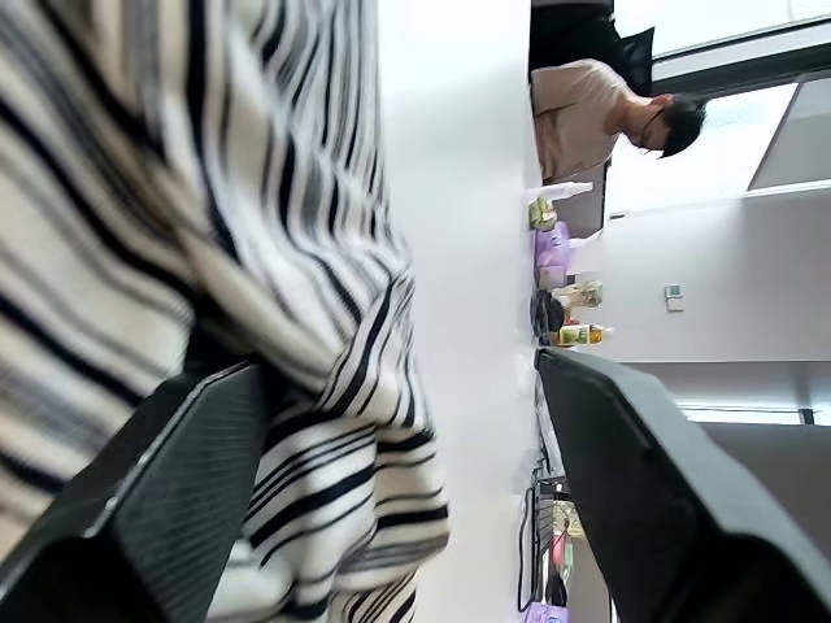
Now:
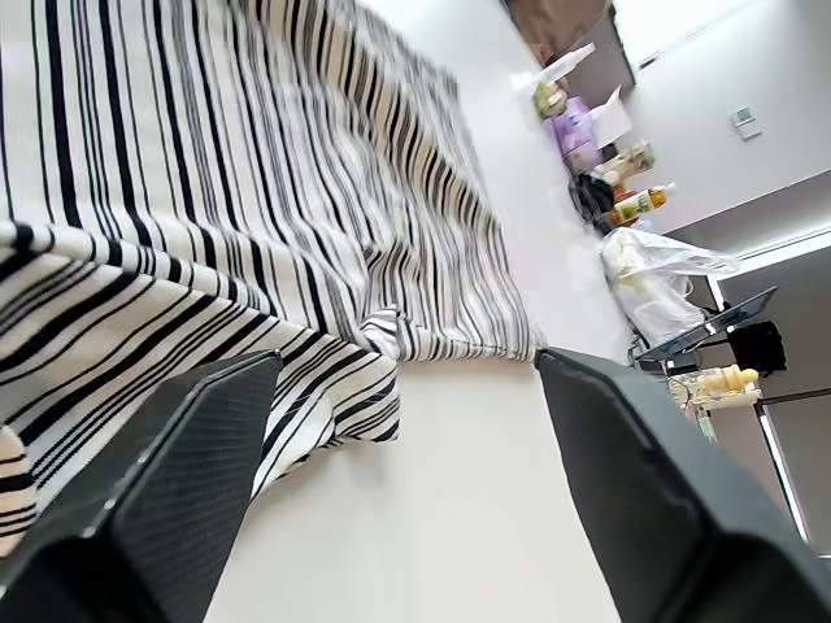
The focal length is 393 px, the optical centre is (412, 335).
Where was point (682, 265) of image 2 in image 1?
hidden
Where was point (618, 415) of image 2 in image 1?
on the gripper
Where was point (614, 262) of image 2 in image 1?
hidden
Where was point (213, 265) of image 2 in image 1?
moved
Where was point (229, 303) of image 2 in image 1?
moved
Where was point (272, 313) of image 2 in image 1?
moved
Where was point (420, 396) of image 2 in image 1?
hidden
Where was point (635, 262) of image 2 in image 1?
hidden
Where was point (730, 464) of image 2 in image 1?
on the gripper
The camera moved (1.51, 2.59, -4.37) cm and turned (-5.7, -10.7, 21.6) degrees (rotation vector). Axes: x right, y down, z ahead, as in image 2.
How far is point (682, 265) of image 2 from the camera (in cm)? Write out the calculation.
Same point in image 1: hidden, so can't triangulate
Depth ≈ 75.3 cm
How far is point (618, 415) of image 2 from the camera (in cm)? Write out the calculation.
Same point in image 1: it moves with the camera, so can't triangulate
Depth ≈ 6.5 cm
